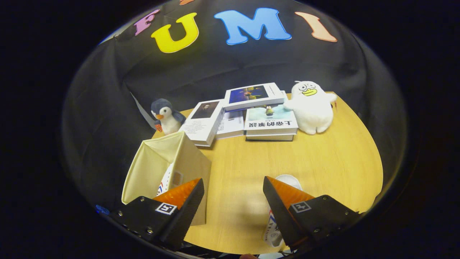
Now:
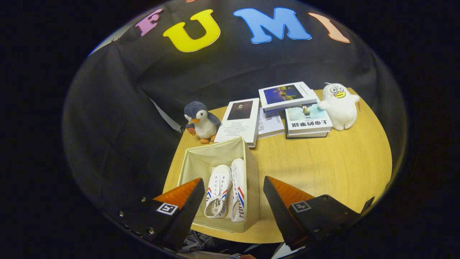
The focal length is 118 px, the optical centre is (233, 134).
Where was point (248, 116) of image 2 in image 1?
[209, 116]
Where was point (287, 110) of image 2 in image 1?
[249, 110]
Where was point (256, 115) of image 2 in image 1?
[218, 114]
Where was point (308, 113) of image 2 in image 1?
[271, 113]
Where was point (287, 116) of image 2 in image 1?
[247, 116]
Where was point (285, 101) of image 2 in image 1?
[247, 101]
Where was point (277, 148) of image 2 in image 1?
[234, 150]
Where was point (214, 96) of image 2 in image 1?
[189, 97]
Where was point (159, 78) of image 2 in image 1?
[142, 76]
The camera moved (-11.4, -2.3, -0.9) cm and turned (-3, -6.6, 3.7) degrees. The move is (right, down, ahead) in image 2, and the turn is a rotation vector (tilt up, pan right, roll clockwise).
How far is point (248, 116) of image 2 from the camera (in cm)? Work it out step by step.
Same point in image 1: (209, 116)
Lens distortion: small
Corrected for the turn = (209, 116) rotated by (3, 6.6, -3.7) degrees = (221, 111)
Shift in x = 221 - 248 = -27 px
Pixels from centre = 221 - 233 = -12 px
Depth = (focal length · move right - pixels from centre · move ahead) / shift = (118 · (-11.4) - (-12) · (-0.9)) / (-27) = (-1345.2 - 10.8) / (-27) = -1356 / (-27) = 50.2 cm
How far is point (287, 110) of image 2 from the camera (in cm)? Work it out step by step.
Same point in image 1: (249, 110)
Lens distortion: too large to triangulate
Estimated depth ≈ 43.0 cm
